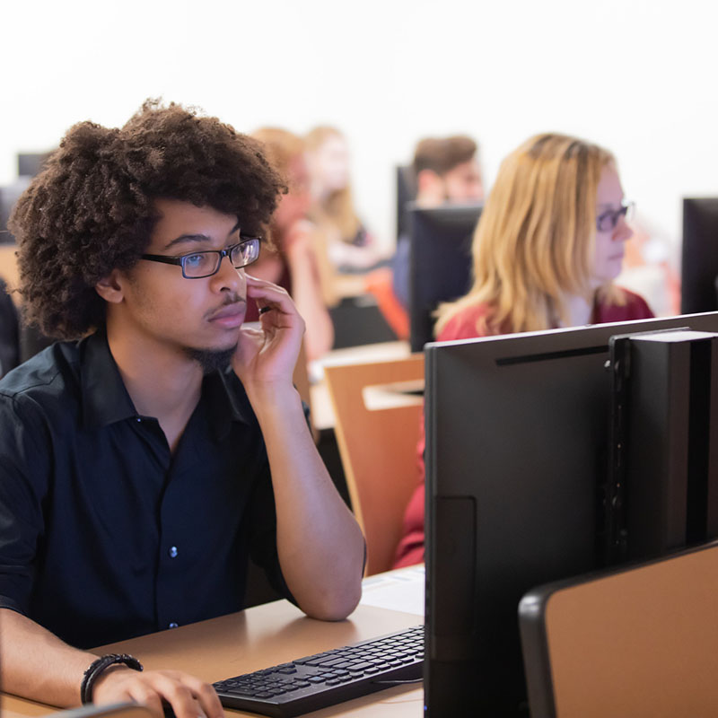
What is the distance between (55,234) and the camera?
152 cm

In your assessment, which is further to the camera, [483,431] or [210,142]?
[210,142]

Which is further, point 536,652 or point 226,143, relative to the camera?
point 226,143

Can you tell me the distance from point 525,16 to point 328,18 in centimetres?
114

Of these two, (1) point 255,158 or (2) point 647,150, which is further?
(2) point 647,150

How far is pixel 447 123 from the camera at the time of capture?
252 inches

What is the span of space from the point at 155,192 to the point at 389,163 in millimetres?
5359

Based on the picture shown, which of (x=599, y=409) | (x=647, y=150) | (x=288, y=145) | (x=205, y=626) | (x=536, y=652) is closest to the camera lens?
(x=536, y=652)

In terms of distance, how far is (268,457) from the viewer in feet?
4.92

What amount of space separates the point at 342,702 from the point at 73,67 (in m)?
4.76

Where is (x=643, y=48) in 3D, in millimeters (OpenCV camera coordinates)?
(1392, -1520, 5355)

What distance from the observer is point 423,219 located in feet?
8.95

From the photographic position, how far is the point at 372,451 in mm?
2078

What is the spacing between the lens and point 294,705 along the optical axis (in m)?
1.11

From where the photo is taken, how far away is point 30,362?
1474 mm

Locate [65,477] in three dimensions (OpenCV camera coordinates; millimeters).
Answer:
(-374, 150, 1390)

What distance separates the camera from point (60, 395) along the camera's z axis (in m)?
1.40

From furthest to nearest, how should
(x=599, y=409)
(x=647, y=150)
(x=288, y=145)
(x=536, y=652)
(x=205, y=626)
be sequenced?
(x=647, y=150), (x=288, y=145), (x=205, y=626), (x=599, y=409), (x=536, y=652)

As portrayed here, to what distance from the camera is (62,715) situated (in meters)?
0.66

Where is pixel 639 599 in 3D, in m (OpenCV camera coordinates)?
(0.23, 0.20, 0.90)

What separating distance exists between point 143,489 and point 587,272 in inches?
49.4

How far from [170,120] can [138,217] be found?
0.16m

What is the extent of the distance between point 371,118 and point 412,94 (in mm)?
286
